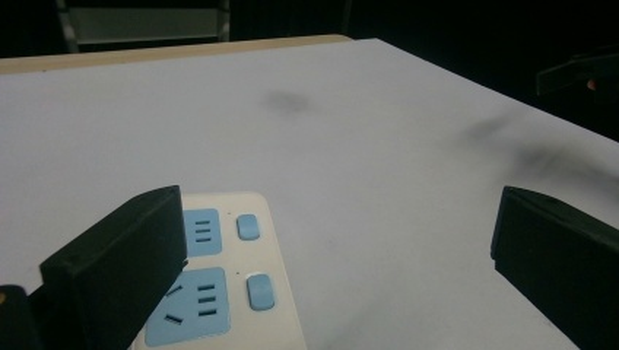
What's nearer the camera in this picture, the power strip located at x=219, y=277 or the spot at x=92, y=117? -> power strip located at x=219, y=277
How far off is the spot at x=28, y=175 from the power strip located at x=219, y=277, in inches? Roughly is fine. -> 7
The spot at x=212, y=321 — depth, in inches? Roughly is fine. -> 6
